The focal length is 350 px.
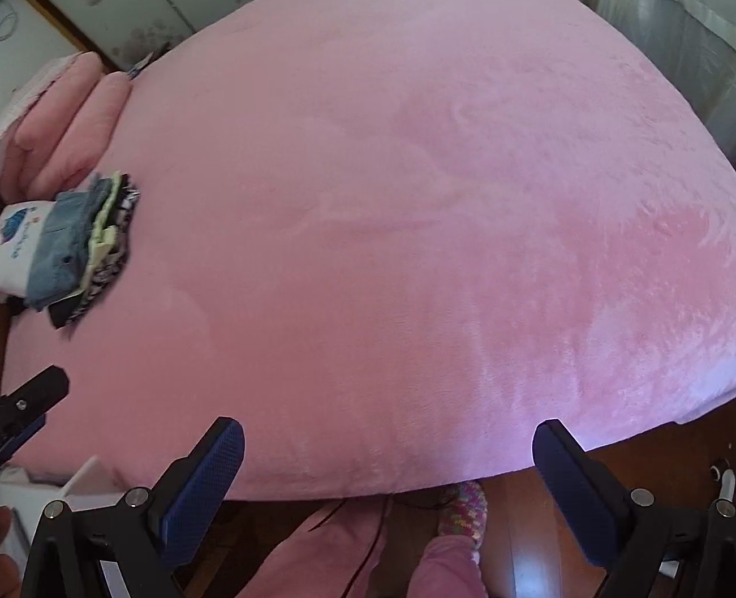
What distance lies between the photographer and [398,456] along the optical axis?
0.299m

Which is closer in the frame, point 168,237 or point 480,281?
point 480,281

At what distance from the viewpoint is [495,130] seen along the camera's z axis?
37.8cm

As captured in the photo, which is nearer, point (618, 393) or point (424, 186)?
point (618, 393)

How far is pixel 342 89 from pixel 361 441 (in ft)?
1.705

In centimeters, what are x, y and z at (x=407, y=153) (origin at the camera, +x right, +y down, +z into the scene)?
(4.8, -18.3, 40.5)

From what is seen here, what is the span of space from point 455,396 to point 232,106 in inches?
27.43

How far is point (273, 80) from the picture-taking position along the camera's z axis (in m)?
0.598

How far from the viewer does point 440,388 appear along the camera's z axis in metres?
0.302

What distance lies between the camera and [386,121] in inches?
17.25

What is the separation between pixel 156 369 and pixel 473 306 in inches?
16.74

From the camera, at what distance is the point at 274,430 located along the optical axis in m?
0.332

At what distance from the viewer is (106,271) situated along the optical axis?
525mm

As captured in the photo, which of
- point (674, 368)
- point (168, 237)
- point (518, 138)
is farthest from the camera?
point (168, 237)

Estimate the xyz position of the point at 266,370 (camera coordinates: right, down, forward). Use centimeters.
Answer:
(-11.0, 7.6, 35.9)

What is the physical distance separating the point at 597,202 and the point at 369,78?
40.1 cm

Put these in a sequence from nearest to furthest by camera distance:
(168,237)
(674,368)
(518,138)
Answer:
(674,368)
(518,138)
(168,237)

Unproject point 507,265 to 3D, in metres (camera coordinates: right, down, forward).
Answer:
(0.135, -0.034, 0.318)

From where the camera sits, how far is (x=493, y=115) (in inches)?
15.24

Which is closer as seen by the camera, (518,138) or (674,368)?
(674,368)

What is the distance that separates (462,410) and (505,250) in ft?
0.525

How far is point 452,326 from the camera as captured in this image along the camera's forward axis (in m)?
0.314

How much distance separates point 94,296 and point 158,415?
34.5 centimetres
